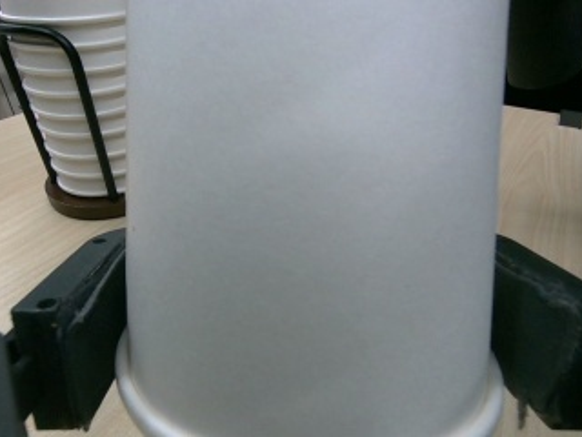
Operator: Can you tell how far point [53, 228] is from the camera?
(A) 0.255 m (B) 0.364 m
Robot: A
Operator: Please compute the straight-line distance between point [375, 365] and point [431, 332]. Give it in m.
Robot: 0.010 m
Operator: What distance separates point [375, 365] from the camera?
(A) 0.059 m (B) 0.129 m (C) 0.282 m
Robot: A
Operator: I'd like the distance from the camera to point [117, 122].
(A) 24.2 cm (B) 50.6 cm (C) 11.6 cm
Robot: A
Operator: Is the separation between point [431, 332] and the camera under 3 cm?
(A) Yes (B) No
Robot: B
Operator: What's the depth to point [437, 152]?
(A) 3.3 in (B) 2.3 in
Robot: B
